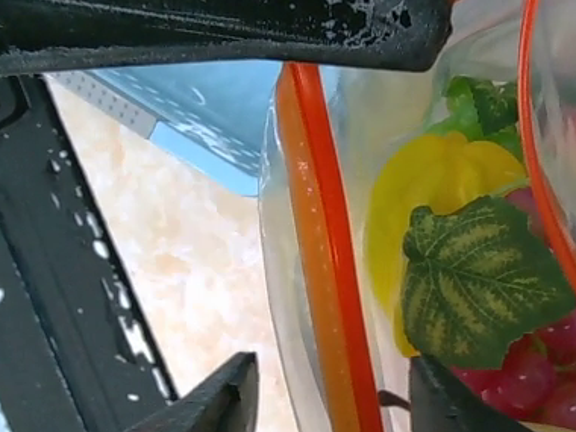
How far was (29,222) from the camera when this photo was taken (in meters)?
0.398

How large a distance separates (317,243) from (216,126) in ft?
0.812

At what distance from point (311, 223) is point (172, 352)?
11.22 inches

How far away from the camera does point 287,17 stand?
0.089m

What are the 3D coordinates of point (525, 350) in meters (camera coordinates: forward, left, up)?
(0.168, -0.071, -0.040)

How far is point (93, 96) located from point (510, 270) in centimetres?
21.1

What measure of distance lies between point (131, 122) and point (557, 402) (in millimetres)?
215

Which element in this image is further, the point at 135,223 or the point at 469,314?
the point at 135,223

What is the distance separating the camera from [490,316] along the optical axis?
0.523ft

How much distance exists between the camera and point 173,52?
92 mm

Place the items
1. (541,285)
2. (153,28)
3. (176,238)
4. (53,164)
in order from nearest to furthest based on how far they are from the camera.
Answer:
(153,28), (541,285), (176,238), (53,164)

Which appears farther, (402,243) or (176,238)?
(176,238)

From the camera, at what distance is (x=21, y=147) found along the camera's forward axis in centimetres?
40.1

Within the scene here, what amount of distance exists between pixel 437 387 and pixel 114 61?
0.078 metres

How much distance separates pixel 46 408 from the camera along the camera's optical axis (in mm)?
389

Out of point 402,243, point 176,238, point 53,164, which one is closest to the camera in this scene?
point 402,243

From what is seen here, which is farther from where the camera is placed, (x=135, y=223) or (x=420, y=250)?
(x=135, y=223)

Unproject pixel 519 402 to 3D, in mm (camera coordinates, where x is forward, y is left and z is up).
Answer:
(165, -68, -55)

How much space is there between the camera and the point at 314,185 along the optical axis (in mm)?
106

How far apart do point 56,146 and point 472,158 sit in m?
0.291

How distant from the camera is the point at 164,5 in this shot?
89 millimetres

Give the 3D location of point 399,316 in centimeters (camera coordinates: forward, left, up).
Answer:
(17.8, -3.4, -3.1)

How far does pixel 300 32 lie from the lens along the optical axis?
0.090 metres
